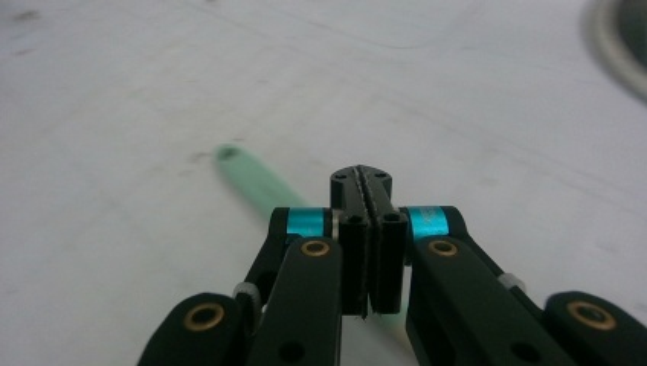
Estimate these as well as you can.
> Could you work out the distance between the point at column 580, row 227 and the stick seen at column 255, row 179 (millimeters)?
That's roughly 126 mm.
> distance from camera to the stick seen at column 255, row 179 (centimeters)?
It's roughly 14.6 cm from the lens.
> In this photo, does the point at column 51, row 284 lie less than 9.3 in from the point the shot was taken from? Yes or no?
Yes.
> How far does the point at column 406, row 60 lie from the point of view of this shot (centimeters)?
I'd say 17.7 cm.
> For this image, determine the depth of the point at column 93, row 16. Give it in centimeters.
Somewhere near 24.7 cm.
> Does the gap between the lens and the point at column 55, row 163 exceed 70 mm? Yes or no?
Yes.
